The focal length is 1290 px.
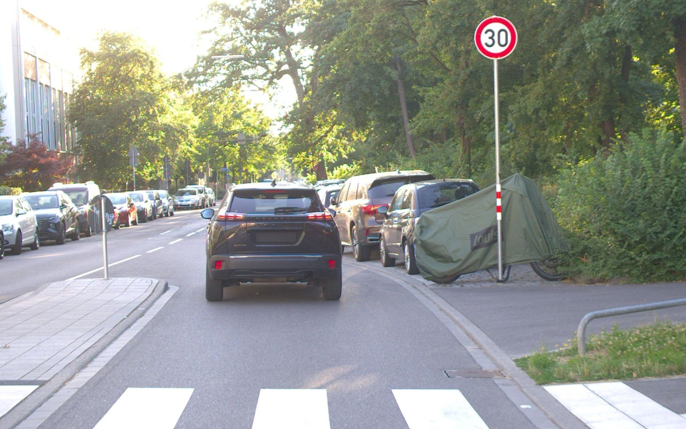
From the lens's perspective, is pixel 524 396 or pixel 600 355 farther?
pixel 600 355

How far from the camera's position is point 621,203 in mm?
17882

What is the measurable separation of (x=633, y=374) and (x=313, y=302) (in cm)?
744

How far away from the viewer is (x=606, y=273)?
17.5 metres

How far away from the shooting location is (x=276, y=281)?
16.0 metres

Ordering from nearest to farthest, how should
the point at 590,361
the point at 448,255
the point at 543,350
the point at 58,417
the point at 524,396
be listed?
the point at 58,417 → the point at 524,396 → the point at 590,361 → the point at 543,350 → the point at 448,255

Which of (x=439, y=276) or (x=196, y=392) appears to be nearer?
(x=196, y=392)

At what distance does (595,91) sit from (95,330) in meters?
13.7

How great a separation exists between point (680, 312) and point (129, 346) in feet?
19.1

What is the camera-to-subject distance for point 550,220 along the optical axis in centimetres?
1831

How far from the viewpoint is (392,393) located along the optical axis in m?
9.80

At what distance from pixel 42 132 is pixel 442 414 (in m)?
65.1

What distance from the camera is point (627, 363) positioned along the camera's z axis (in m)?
10.3

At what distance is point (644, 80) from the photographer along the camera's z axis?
28.3m

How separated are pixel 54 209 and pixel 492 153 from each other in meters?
13.7

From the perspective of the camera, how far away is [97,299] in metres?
17.3

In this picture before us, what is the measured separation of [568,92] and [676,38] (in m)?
7.82

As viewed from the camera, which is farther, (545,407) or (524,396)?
(524,396)

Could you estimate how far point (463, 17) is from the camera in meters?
26.1

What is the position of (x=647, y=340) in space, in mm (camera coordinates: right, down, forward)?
(2588, 1067, 10974)

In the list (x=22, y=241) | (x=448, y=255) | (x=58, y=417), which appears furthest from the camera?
(x=22, y=241)

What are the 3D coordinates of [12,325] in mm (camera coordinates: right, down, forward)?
(-3642, 1213, 14196)

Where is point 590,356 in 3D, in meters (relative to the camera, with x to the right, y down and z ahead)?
(2.07, 1.19, 10.81)
